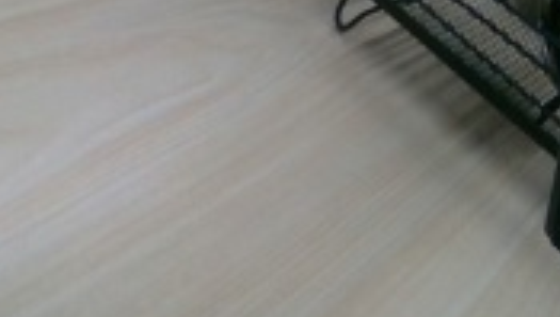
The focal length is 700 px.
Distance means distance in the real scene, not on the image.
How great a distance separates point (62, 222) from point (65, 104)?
48 mm

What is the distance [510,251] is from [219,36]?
14.1 cm

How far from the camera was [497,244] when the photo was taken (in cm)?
27.5

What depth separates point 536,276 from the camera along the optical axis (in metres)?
0.272

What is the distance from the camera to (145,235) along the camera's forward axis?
0.215 meters

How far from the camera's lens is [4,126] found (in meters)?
0.218

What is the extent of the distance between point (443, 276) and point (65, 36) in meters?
0.162

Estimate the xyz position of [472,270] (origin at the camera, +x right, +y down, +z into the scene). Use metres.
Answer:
(0.067, 0.039, 0.261)

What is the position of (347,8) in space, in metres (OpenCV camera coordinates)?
(0.033, -0.075, 0.345)

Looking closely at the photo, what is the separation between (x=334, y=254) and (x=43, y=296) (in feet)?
0.317

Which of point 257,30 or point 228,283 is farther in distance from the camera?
point 257,30

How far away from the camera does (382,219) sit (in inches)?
10.23

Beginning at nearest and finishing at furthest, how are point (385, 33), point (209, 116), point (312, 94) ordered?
point (209, 116), point (312, 94), point (385, 33)

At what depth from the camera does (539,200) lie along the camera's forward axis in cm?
30.2

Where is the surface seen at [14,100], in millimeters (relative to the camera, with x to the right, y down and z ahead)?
(-90, -19, 226)

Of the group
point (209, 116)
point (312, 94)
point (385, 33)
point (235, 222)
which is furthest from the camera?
point (385, 33)

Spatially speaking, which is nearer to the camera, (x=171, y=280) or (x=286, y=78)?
(x=171, y=280)

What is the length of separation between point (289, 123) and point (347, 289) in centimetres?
7.1

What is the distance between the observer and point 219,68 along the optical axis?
10.96 inches

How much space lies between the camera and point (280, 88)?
0.285 m

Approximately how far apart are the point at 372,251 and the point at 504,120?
120 millimetres

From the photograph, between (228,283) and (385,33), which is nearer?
(228,283)

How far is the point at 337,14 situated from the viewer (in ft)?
1.058
